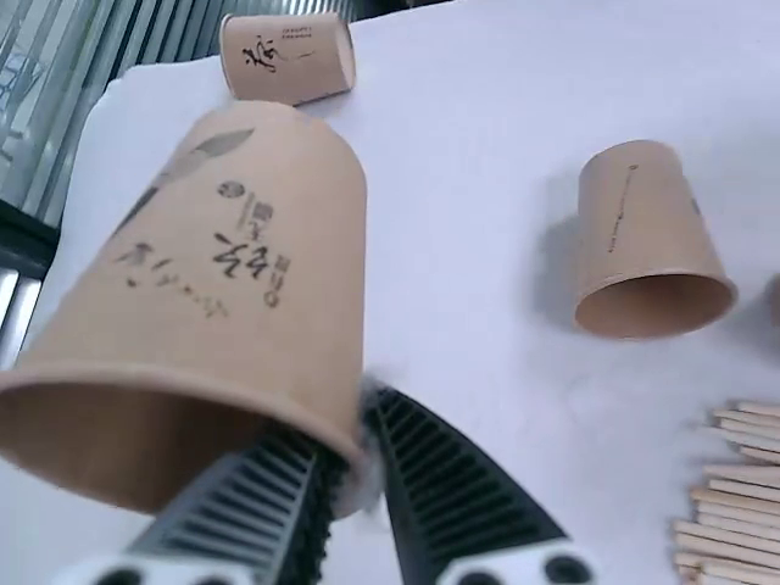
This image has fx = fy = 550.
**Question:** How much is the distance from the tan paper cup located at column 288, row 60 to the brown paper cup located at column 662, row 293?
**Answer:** Straight line: 26.9 cm.

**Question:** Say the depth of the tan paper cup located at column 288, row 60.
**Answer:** I'd say 36.8 cm.

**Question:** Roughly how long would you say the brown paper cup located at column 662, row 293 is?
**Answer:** Looks like 9.5 cm.

